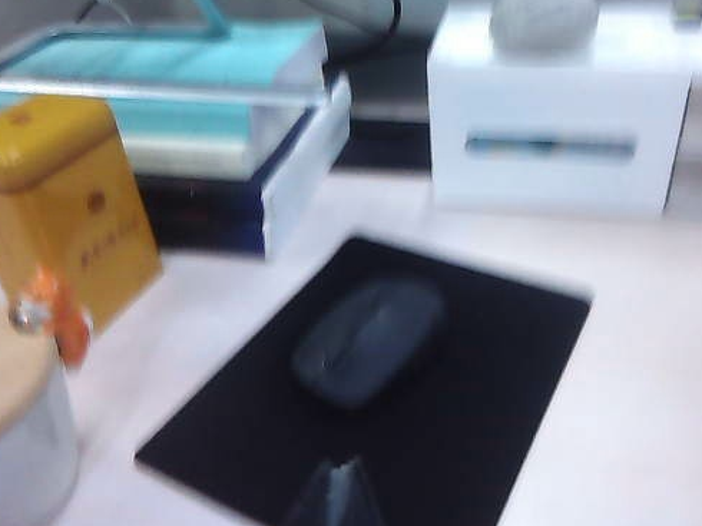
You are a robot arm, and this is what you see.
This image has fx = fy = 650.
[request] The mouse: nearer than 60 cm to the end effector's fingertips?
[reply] Yes.
